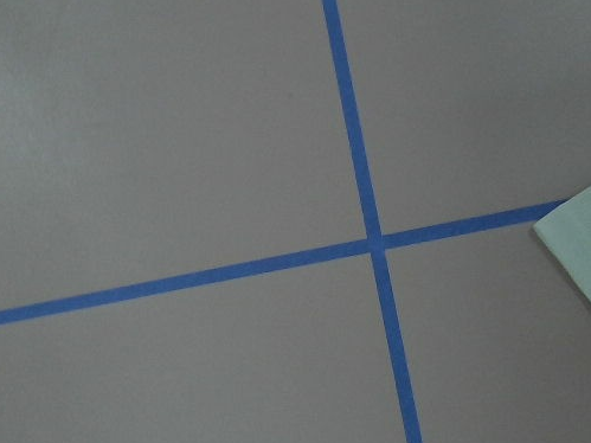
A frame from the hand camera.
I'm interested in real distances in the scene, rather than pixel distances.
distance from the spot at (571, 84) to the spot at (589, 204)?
3.2 inches
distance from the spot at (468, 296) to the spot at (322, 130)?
5.9 inches
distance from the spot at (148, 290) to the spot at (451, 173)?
8.8 inches
